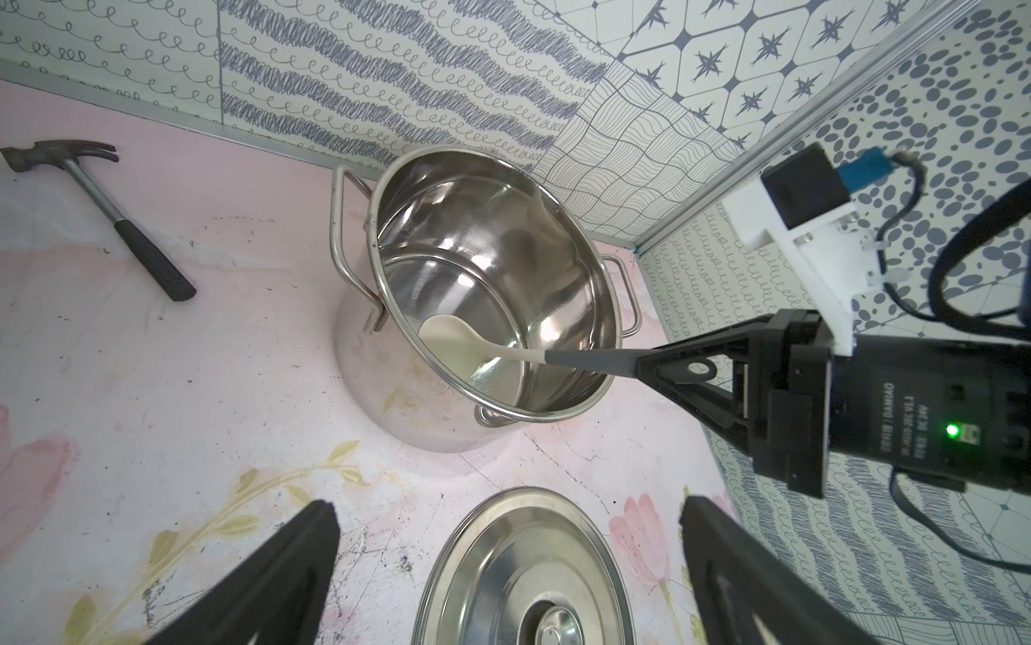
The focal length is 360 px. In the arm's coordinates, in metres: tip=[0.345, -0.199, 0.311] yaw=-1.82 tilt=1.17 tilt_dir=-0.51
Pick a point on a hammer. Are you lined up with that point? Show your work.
Hammer: pixel (112, 207)
Where the gripper would land if it went straight down: (328, 572)
Offset right in the picture: about -0.247 m
Offset up in the picture: about 0.242 m
Picture right, in the arm's axes = (cos(yaw), sin(yaw)) = (cos(-1.82), sin(-1.82)) = (-0.247, -0.969)
Picture up, in the arm's axes = (-sin(yaw), cos(yaw)) = (0.969, -0.247)
Move = offset right * picture right + offset up * picture up = -0.247 * (-0.247, -0.969) + 0.242 * (0.969, -0.247) = (0.296, 0.180) m
New position = tip + move = (0.345, -0.199) + (0.296, 0.180) = (0.641, -0.019) m
Distance to move = sqrt(0.296^2 + 0.180^2) = 0.346 m
Lined up (within 0.02 m)? 0.346 >= 0.02, so no
